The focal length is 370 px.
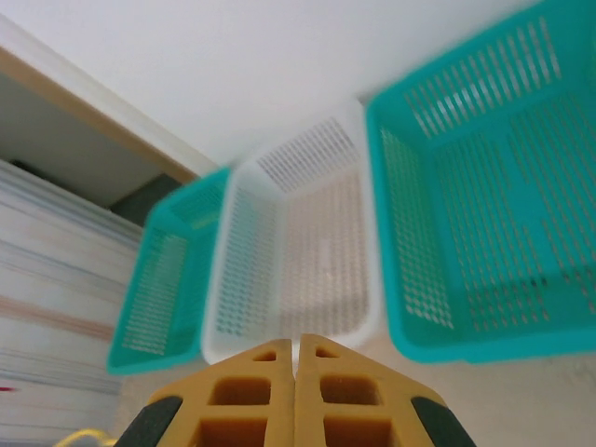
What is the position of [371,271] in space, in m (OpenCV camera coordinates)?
(0.077, 0.051, 0.374)

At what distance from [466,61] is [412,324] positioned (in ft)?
1.054

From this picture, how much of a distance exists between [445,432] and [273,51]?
23.46 inches

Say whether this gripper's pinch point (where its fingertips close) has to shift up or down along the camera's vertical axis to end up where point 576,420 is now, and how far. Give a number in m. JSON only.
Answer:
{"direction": "down", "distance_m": 0.132}

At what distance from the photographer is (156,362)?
539mm

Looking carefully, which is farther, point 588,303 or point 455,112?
point 455,112

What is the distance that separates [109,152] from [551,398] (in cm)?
329.6

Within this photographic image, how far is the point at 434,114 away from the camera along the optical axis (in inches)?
19.54

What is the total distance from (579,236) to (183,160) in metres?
0.717

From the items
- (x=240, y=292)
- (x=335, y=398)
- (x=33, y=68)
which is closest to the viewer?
(x=335, y=398)

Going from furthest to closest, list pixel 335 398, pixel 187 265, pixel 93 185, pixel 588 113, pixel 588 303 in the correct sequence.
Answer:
1. pixel 93 185
2. pixel 187 265
3. pixel 588 113
4. pixel 588 303
5. pixel 335 398

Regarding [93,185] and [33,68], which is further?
[93,185]

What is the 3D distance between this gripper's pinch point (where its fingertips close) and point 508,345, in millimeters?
239

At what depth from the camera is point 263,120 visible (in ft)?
2.291

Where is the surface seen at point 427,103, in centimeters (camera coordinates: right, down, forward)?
(17.6, -15.6, 48.6)

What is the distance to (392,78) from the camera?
0.597 metres

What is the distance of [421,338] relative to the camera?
1.094ft

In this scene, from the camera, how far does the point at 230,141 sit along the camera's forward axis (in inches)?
29.80

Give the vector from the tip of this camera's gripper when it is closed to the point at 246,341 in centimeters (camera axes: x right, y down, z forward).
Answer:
(-7.1, 13.7, 42.8)

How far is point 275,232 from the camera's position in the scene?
643 mm

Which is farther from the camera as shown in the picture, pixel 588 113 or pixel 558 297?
pixel 588 113

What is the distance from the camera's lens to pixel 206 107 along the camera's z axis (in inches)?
26.82

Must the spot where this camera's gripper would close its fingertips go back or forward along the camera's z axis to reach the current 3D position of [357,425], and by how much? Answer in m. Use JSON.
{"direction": "back", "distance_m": 0.034}

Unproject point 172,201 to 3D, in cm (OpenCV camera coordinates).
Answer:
(-25.9, -4.1, 77.0)

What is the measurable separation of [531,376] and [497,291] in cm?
8.4

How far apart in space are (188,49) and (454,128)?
0.422 m

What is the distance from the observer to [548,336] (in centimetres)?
25.3
